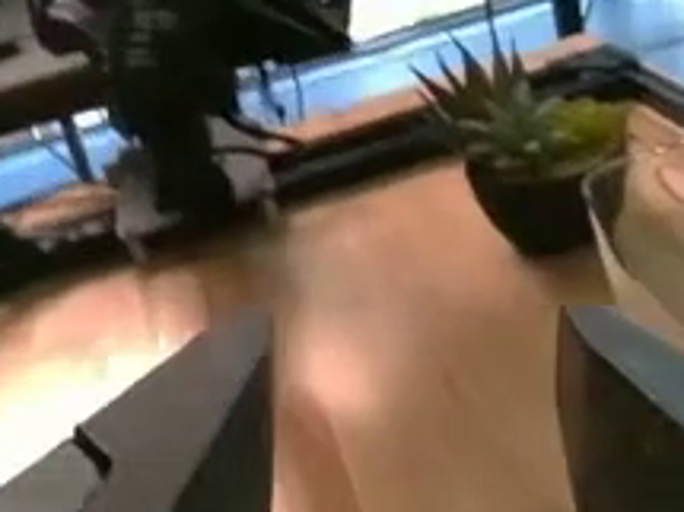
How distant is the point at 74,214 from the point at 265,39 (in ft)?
1.090

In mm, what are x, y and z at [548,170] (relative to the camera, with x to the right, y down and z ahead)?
(122, -52, 613)

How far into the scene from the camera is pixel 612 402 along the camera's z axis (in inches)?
3.58

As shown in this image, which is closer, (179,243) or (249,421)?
(249,421)

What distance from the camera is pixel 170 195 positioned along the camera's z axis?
2.658ft

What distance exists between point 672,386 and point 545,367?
478 mm

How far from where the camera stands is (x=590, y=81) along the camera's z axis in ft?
2.788

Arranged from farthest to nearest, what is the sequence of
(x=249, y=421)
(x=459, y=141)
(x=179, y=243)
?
(x=179, y=243) → (x=459, y=141) → (x=249, y=421)

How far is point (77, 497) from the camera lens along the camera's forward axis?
0.066m

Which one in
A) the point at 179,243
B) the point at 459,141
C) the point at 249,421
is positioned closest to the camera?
the point at 249,421

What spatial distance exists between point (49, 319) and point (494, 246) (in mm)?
318

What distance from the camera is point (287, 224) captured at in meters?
0.786

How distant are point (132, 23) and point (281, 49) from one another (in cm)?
8.7

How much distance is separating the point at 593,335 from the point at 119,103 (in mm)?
689

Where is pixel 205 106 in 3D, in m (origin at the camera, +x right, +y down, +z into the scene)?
(-0.105, -0.116, 0.785)

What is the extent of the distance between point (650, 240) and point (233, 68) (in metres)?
0.276

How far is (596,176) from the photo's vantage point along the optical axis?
24.20 inches

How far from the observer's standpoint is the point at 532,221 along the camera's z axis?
635mm

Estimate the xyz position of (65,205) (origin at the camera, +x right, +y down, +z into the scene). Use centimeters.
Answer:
(-24.6, -4.7, 91.3)

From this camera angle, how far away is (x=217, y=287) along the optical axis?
0.723m

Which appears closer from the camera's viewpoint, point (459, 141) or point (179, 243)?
point (459, 141)

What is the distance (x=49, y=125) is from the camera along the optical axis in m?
1.241
